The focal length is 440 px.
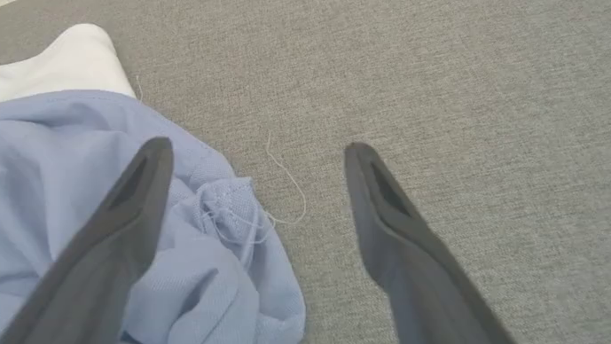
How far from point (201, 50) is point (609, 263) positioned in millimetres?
218

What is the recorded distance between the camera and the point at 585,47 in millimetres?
221

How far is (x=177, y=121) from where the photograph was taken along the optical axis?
9.34 inches

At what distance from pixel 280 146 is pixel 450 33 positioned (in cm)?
10.8

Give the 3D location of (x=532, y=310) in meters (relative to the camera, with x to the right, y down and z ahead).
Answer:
(0.082, 0.050, 0.180)

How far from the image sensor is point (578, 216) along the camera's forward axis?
190mm

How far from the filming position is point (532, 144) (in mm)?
203

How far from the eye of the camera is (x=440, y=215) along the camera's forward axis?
197 millimetres

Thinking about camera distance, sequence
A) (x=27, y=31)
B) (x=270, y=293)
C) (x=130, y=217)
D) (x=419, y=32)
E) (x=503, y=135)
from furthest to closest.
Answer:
(x=27, y=31), (x=419, y=32), (x=503, y=135), (x=270, y=293), (x=130, y=217)

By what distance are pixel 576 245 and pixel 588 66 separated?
87mm

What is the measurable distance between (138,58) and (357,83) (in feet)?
0.462

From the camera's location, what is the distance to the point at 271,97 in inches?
9.25

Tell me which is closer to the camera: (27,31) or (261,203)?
(261,203)

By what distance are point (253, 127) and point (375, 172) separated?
0.137 meters

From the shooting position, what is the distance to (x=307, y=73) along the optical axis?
0.778 feet

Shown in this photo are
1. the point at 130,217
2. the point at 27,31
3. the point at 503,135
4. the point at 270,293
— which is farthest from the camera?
the point at 27,31

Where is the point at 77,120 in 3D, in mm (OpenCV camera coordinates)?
(-119, -26, 214)

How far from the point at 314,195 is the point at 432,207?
0.166 feet

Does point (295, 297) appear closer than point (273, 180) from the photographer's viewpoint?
Yes

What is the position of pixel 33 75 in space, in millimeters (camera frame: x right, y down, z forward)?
(-172, -60, 252)

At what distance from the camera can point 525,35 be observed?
0.746 ft

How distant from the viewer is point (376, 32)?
241 mm

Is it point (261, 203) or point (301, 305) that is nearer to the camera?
point (301, 305)
